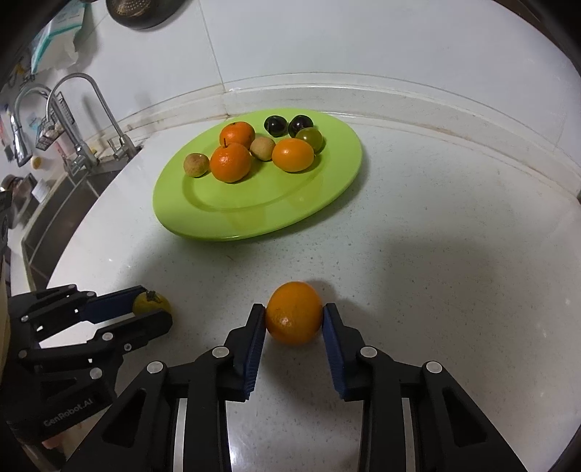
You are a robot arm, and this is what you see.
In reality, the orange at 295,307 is 3 cm wide.
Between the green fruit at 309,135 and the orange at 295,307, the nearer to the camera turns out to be the orange.
